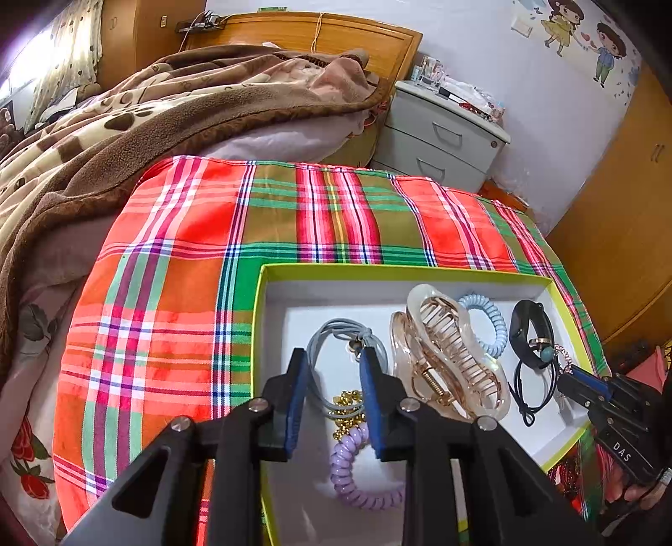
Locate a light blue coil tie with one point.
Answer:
(489, 323)

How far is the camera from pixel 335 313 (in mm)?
163

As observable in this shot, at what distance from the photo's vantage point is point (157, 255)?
15.4 centimetres

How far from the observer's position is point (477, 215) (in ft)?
0.908

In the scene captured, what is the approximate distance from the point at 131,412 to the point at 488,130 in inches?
37.42

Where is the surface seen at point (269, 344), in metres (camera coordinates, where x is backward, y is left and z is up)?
(-0.141, 0.035, -0.031)

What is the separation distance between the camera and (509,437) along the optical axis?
0.055 m

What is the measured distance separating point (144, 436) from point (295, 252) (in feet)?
0.519

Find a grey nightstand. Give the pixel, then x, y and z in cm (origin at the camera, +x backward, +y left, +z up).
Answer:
(445, 138), at (-67.0, -36.2, 48.2)

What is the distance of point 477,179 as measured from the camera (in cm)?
71.8

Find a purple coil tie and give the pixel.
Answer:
(361,474)

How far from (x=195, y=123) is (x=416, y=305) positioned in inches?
15.84

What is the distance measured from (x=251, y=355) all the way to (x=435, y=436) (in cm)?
7.9

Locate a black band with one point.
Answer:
(531, 332)

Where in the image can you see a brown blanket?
(126, 126)

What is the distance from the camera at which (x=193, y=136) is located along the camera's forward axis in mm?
289

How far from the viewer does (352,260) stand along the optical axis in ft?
0.631

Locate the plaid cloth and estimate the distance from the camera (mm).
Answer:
(189, 273), 156 mm

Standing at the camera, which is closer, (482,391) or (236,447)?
(236,447)

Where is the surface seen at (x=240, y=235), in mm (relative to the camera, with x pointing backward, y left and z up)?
(-184, 70, 40)

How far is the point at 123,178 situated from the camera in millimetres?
229

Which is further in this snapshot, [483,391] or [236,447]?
[483,391]

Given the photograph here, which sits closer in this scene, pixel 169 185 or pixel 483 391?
pixel 483 391
